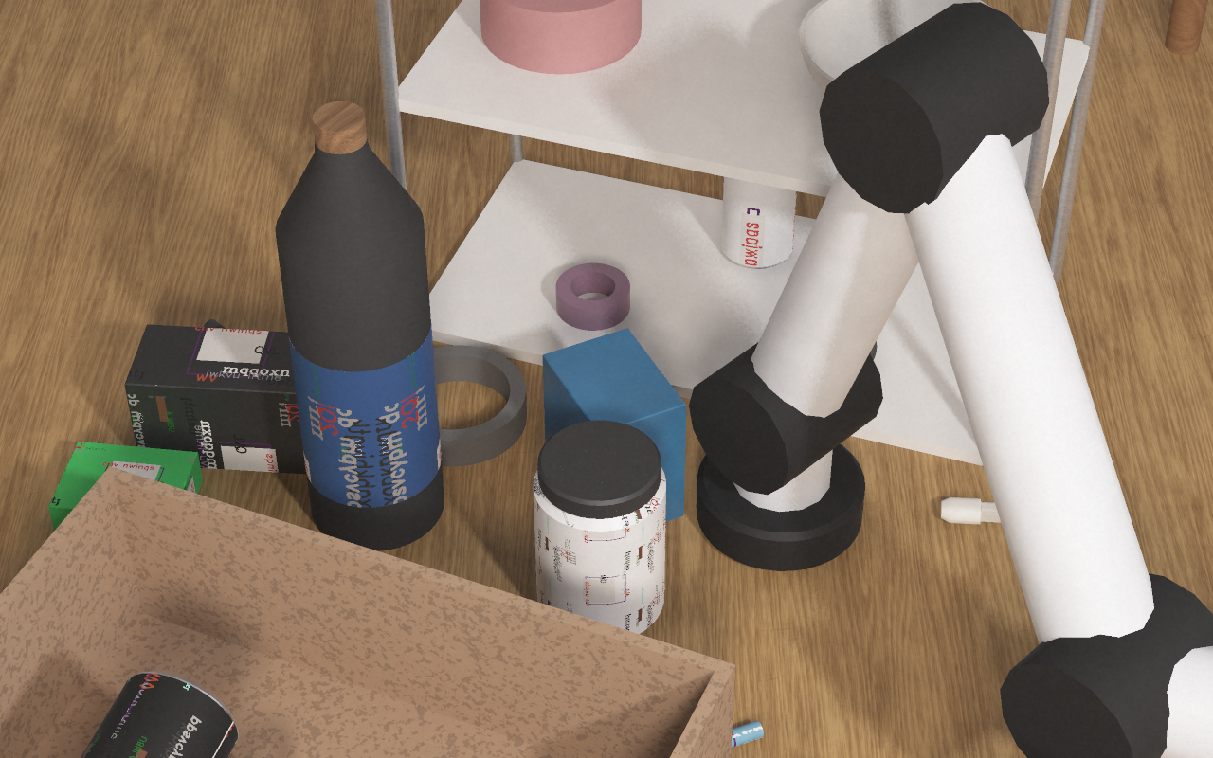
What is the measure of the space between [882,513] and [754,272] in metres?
0.251

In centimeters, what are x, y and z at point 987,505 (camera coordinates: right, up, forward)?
(24.9, -8.3, 148.7)

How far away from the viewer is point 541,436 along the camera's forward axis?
155.7 centimetres

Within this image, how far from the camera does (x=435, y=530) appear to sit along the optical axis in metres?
1.491

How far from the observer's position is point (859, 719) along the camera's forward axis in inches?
53.90

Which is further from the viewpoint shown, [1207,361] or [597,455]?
[1207,361]

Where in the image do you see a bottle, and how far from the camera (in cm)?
(361, 340), 135.8 cm

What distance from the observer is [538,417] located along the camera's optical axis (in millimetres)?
1572

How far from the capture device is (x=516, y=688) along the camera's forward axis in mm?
1323

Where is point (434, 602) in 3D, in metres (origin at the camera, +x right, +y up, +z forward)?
(-0.098, -0.128, 1.304)

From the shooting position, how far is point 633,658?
49.69 inches

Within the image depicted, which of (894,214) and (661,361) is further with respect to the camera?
(661,361)

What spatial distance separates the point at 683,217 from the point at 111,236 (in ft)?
1.422

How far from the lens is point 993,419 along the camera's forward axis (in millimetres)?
1172

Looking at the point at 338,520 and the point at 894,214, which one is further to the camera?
the point at 338,520

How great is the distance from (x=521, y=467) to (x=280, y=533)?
25.1 cm

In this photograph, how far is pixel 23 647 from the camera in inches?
51.50

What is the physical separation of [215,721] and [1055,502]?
0.447m

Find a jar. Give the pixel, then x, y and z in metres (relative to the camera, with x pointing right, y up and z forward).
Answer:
[601, 524], at (-0.003, -0.086, 1.343)
